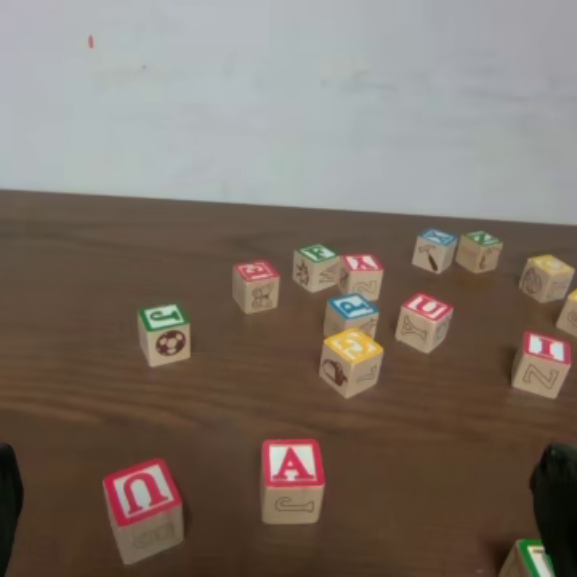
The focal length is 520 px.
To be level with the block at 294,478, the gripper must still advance five inches.
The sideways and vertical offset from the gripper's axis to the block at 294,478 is zero inches to the right and five inches down.
